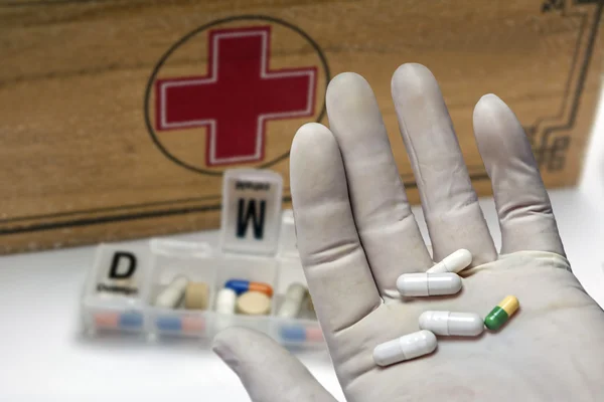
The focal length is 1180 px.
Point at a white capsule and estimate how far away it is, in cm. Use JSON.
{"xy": [405, 348], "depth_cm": 38.7}
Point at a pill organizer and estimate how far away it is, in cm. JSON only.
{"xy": [209, 265], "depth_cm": 50.6}
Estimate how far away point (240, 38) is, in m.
0.47
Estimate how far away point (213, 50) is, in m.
0.47
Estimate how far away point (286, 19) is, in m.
0.47
